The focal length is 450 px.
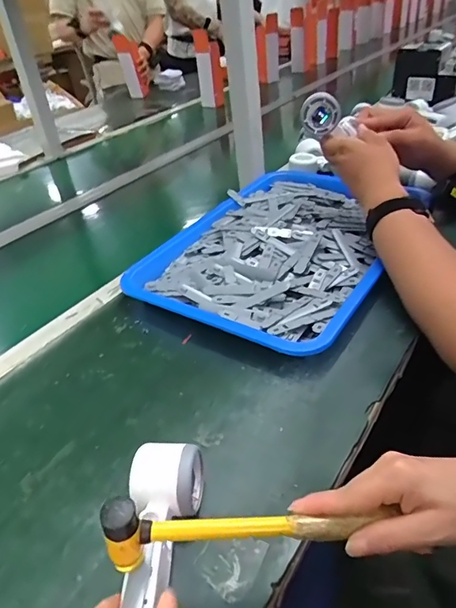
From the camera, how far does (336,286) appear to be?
610mm

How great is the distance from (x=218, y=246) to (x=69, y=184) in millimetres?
804

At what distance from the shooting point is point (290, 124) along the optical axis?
2.043 meters

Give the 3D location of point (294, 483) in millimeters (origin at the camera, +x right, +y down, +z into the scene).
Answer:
(61, 165, 416)

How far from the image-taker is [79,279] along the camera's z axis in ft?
5.466

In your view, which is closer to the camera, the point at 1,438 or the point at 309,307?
the point at 1,438

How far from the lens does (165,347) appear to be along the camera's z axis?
58.0cm

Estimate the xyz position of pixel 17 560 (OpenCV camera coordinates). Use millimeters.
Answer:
(-179, 219, 387)

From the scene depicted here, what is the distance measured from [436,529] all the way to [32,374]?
474mm

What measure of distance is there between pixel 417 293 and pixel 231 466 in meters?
0.322

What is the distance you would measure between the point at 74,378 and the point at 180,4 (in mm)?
2134

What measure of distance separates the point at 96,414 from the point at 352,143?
0.506m

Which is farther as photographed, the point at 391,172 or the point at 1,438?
the point at 391,172

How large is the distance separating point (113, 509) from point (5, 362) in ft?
1.280

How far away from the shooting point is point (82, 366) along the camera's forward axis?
22.57 inches

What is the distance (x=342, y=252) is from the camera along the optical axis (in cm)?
66.0

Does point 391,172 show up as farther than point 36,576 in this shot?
Yes

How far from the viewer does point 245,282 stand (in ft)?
2.016

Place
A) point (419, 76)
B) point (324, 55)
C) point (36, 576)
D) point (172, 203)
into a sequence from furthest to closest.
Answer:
point (324, 55), point (172, 203), point (419, 76), point (36, 576)

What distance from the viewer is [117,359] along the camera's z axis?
0.573 metres

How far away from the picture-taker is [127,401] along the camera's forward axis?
51.3 cm

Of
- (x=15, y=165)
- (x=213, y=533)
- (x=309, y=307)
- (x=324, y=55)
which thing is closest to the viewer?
(x=213, y=533)

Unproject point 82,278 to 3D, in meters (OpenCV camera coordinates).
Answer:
(-0.533, -0.094, 1.664)
